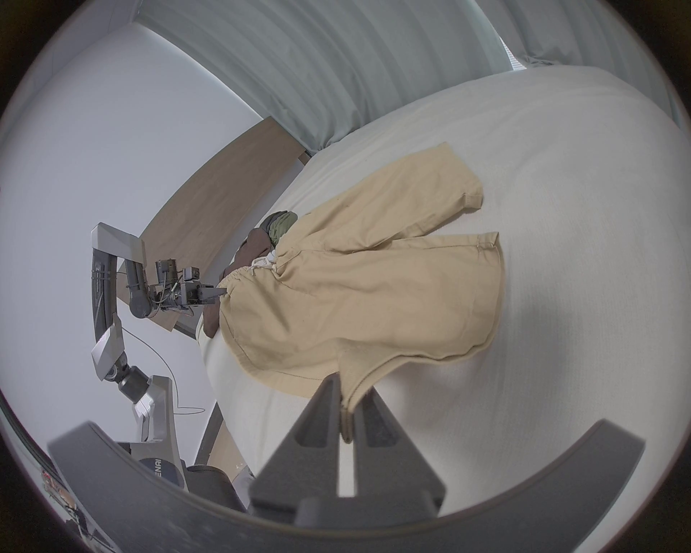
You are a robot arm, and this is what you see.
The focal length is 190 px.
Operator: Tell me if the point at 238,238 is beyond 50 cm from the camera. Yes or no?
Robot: Yes.
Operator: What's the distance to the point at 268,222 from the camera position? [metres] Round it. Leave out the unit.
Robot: 0.62
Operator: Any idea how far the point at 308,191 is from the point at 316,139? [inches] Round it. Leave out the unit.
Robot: 33
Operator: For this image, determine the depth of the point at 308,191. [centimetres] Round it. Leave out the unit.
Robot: 69
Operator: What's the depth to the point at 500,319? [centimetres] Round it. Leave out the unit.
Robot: 12
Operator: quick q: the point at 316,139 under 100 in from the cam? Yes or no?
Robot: Yes.
